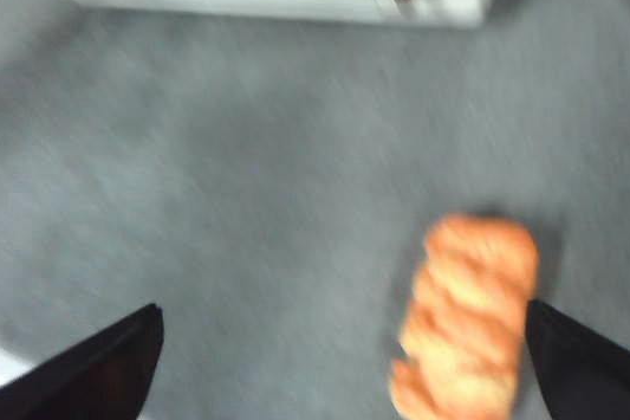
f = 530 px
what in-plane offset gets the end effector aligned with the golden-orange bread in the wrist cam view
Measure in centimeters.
5.8 to the right, 8.1 down

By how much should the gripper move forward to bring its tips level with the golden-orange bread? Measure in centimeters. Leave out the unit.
11.0

